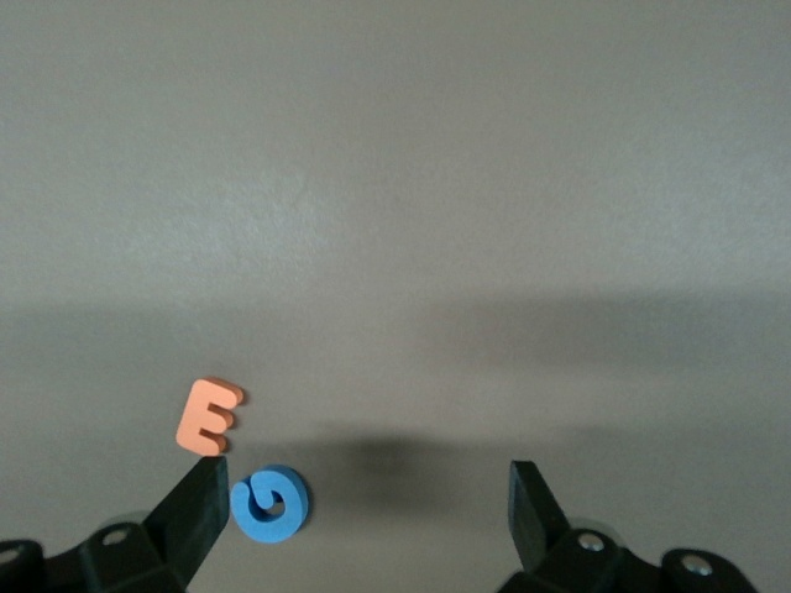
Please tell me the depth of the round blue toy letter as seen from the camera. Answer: 20.3 centimetres
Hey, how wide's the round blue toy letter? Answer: 3.3 centimetres
